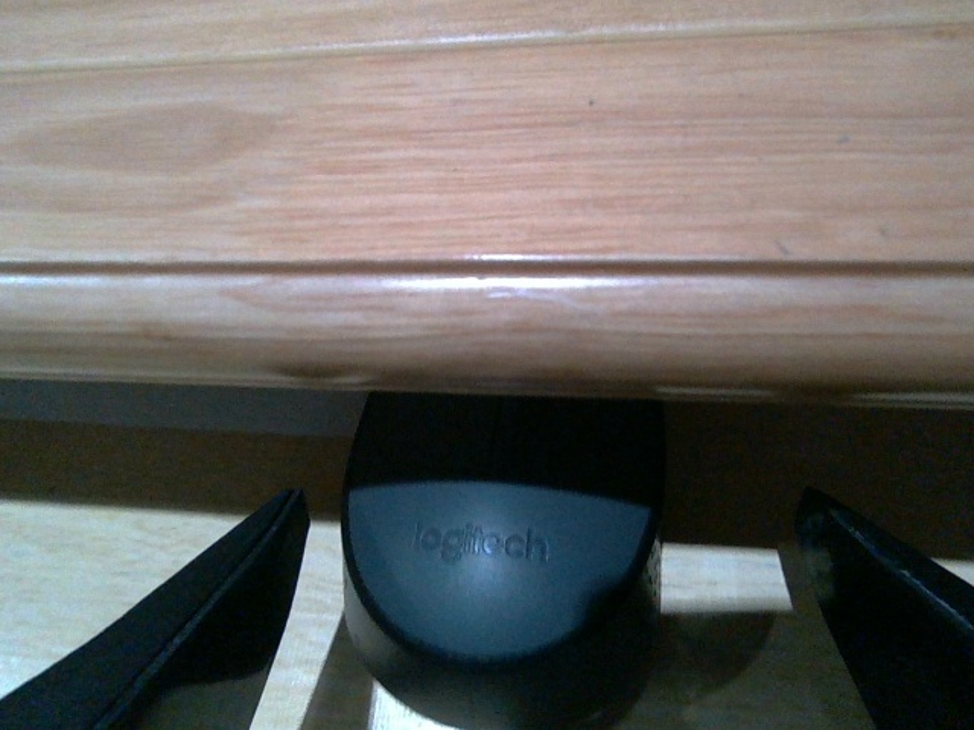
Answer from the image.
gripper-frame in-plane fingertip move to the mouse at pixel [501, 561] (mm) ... left 6 and down 3
